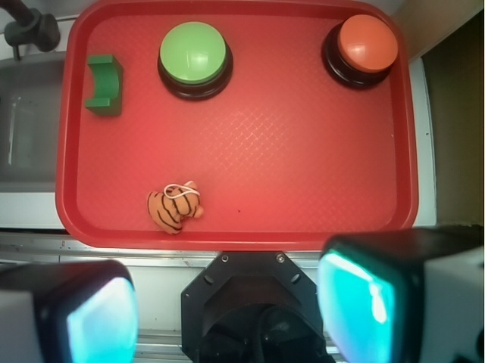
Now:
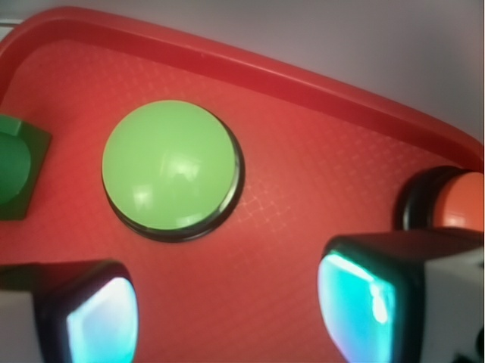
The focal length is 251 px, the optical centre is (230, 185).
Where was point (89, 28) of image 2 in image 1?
[126, 0]
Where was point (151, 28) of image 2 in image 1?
out of view
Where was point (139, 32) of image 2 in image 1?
out of view
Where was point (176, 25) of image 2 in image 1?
out of view
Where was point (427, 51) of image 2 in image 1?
out of view
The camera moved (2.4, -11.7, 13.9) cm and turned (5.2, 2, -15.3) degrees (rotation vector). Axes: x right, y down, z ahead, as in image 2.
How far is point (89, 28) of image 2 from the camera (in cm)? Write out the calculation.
Same point in image 1: (126, 0)
Lens distortion: too large to triangulate
Depth: about 16.9 cm
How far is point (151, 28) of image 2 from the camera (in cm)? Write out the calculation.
Same point in image 1: out of view, so can't triangulate
Depth: about 17.1 cm
